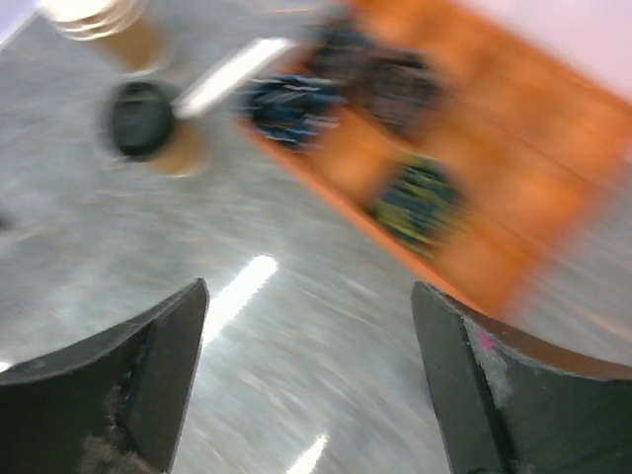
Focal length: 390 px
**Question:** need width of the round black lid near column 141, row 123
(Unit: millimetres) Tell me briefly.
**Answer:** About 67 millimeters across.

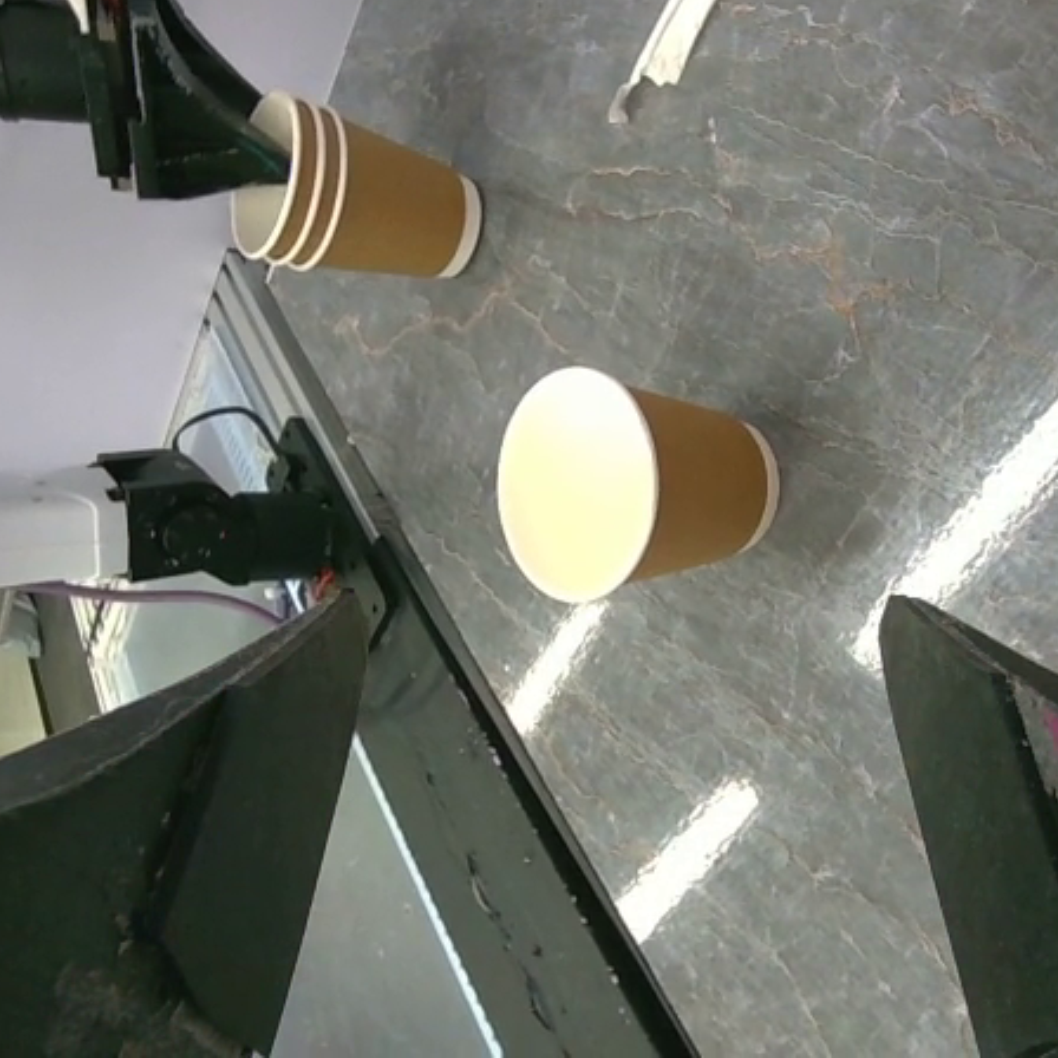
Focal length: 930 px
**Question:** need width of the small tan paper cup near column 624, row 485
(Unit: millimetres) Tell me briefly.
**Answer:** About 76 millimeters across.

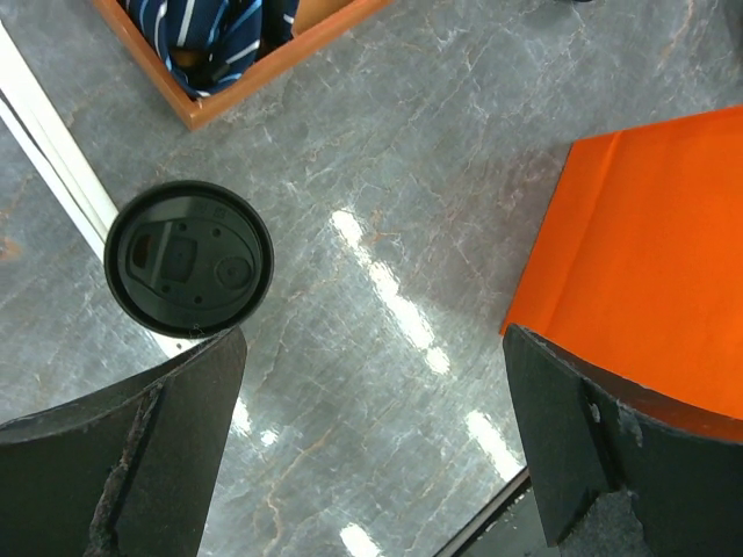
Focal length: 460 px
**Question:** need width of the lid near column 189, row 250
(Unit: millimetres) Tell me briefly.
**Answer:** About 87 millimeters across.

